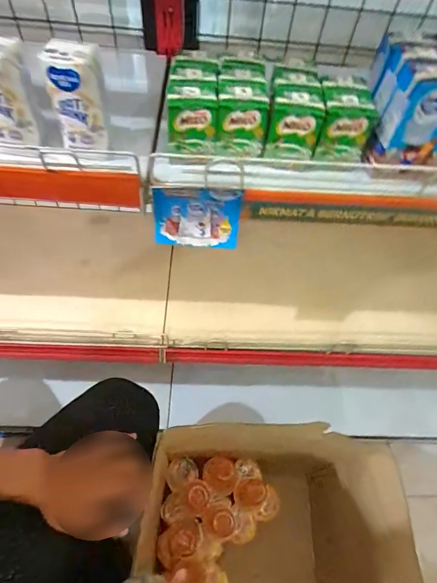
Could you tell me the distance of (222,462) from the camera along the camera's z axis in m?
0.816

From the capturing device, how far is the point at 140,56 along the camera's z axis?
0.561 m

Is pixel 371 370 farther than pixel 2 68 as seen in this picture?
Yes

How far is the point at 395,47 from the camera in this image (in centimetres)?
37.1

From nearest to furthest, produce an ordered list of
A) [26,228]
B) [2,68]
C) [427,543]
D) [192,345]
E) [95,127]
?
[2,68] → [95,127] → [192,345] → [26,228] → [427,543]

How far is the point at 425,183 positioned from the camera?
38.7 cm

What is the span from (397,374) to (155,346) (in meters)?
0.708

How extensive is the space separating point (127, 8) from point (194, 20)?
110 mm

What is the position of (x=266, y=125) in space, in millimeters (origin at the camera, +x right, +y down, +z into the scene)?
(52, -178, 378)

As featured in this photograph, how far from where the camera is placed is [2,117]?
35.1cm

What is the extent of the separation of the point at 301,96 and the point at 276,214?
0.126 metres

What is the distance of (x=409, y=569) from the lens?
0.522 m

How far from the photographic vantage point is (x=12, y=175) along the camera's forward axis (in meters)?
0.370

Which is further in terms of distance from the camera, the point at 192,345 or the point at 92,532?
the point at 192,345

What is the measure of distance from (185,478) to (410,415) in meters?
0.625

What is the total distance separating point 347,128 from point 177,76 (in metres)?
0.188

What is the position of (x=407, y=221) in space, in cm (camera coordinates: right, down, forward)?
(22.6, -8.4, 42.2)

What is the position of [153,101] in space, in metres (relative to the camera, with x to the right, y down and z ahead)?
(-0.084, -0.246, 0.457)

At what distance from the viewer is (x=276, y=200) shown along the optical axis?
402mm

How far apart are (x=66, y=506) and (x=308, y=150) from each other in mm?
480

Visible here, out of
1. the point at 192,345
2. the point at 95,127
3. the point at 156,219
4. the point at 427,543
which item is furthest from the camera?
the point at 427,543

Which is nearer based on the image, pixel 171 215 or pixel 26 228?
pixel 171 215

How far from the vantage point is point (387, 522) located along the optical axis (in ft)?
1.869
